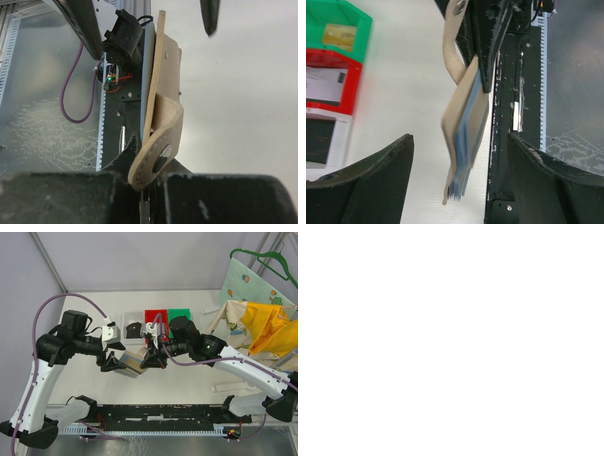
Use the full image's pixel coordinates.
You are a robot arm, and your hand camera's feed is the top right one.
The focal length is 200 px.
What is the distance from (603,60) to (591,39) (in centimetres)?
6.4

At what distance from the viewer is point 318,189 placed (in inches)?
2.00

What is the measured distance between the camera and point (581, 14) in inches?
21.51

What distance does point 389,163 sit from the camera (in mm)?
99

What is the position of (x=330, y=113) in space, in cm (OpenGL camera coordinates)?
(-24.5, -0.3, -40.3)

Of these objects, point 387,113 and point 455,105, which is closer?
point 455,105

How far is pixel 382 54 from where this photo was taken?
498 mm

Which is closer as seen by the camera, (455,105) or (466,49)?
(455,105)

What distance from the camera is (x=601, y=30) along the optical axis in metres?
0.537

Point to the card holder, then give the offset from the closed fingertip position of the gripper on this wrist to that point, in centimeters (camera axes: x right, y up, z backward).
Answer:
[466, 135], offset (0.5, 0.2, 0.6)

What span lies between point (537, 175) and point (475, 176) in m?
0.376

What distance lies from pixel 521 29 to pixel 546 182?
52.5 cm

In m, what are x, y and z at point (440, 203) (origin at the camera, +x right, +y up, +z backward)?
(-0.030, -0.195, -0.428)

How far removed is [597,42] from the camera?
528 mm

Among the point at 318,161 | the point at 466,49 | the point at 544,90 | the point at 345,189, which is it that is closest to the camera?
the point at 345,189

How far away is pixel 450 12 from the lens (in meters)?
0.125

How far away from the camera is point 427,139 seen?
1.499 feet

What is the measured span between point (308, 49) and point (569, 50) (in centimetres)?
60.8
